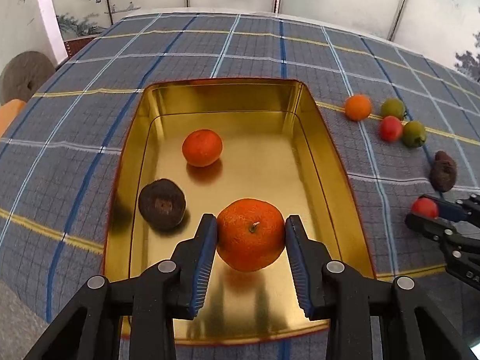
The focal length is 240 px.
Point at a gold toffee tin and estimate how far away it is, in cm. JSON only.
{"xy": [311, 144], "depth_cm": 24.5}
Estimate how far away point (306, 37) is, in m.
0.464
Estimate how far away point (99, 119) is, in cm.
27.2
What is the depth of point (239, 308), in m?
0.159
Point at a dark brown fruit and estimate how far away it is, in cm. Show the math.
Location: (162, 205)
Endpoints: (148, 183), (177, 227)
Span in pixels = √((177 - 148)² + (227 - 183)²) = 53 px
Real span ≈ 4.2 cm
Depth = focal length × real span / span in pixels = 240 × 4.2 / 53 = 19.0 cm
